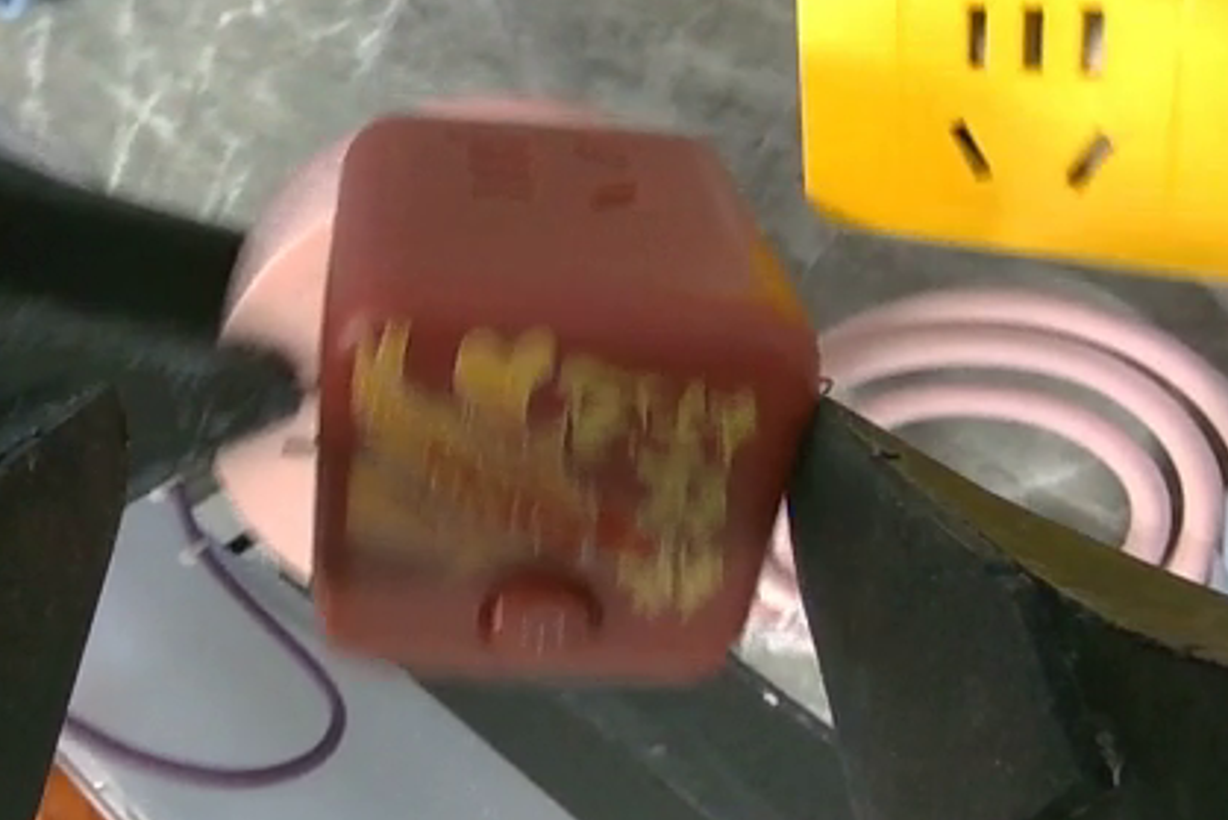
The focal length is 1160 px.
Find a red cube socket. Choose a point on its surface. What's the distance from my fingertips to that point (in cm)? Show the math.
Where the fingertips would meet: pixel (448, 420), depth ~ 14.9 cm
Red cube socket: pixel (568, 386), depth ~ 12.8 cm
Ahead = object depth - fingertip depth = 12.8 - 14.9 = -2.1 cm
Right of the fingertips ~ 1.4 cm
Down from the fingertips ~ -0.6 cm
Total distance = sqrt(ahead**2 + right**2 + down**2) = sqrt((-2.1)**2 + 1.4**2 + (-0.6)**2) = 2.6 cm
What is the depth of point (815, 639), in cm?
13.3
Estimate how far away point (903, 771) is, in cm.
10.5
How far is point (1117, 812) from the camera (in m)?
0.068
